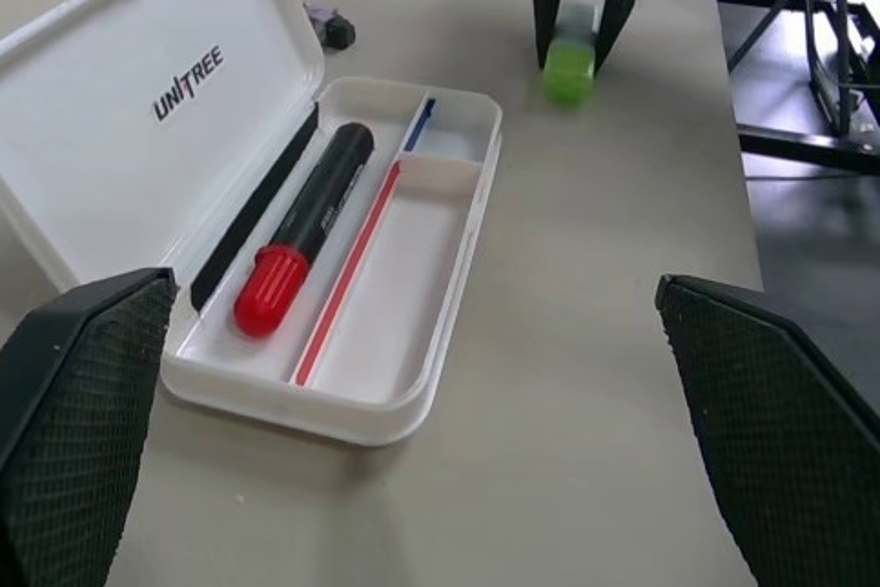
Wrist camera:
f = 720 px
Which direction, right or left, is a sideways-moving arm going if it passes over the red marker seen at (285,261) before the green highlighter seen at (567,73)? Right
If I poke the red marker seen at (285,261) on its left side, will it slide toward the centre of the photo? Yes
If you traced a finger across the picture starting from its left side, would it hit the green highlighter seen at (567,73) after the black strip seen at (265,194)? Yes
